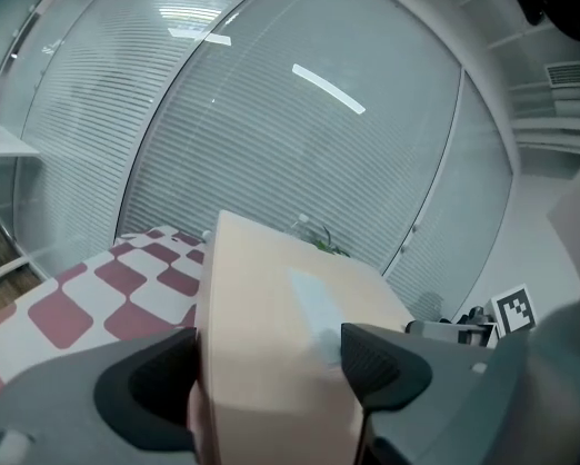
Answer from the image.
Which is nearer to the camera, would you say: the point at (283, 142) or the folder at (275, 388)?
=> the folder at (275, 388)
In this picture, how far from the camera is the point at (238, 197)? Use metres.
=> ~0.531 m
What distance is there between the point at (151, 296) and the point at (252, 334)? Use metres.
=> ~0.256 m
Quick sanity check: the point at (252, 334) more than 0.04 m out from the camera?
=> yes
Camera distance of the point at (151, 296)? Use metres.
=> ~0.213 m
what depth is the point at (186, 318) at
Use metres.
=> ~0.218 m
Using depth, how far is the folder at (275, 388) from the point at (283, 142)? Use metres.
=> ~0.588 m
